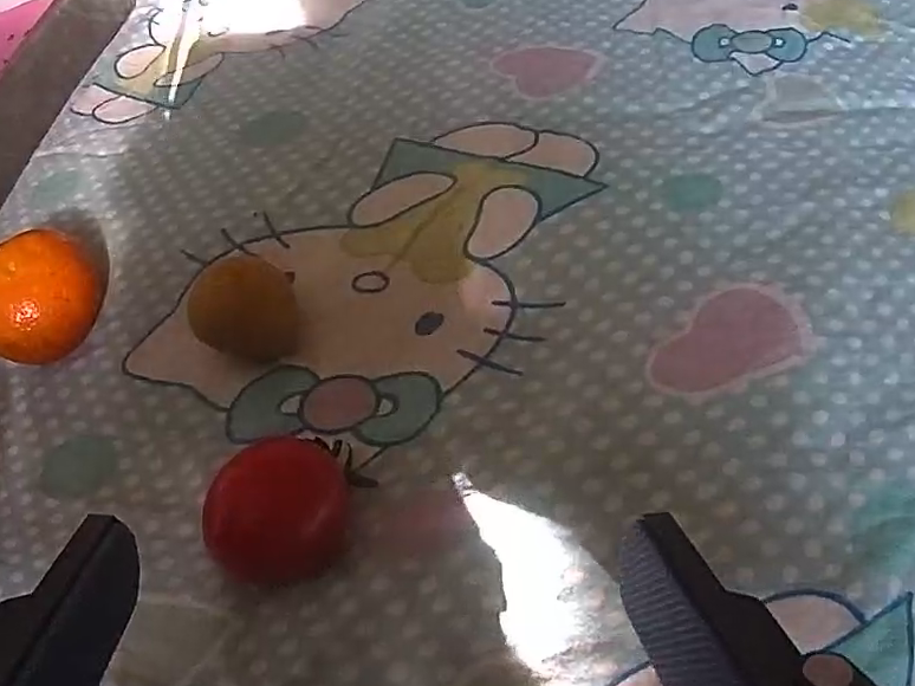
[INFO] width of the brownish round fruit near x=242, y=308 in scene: 1.1 inches
